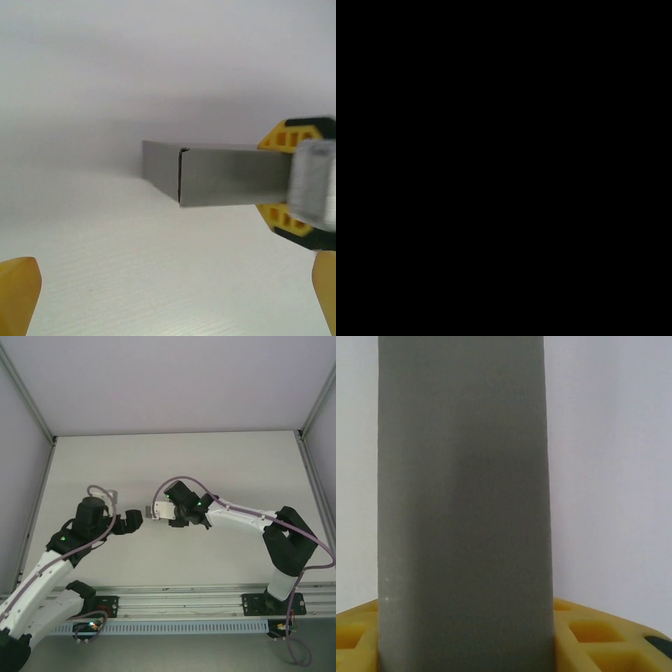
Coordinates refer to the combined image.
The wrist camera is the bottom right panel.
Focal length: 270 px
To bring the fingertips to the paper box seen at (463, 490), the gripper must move 0.001m left, 0.049m up and 0.012m back.
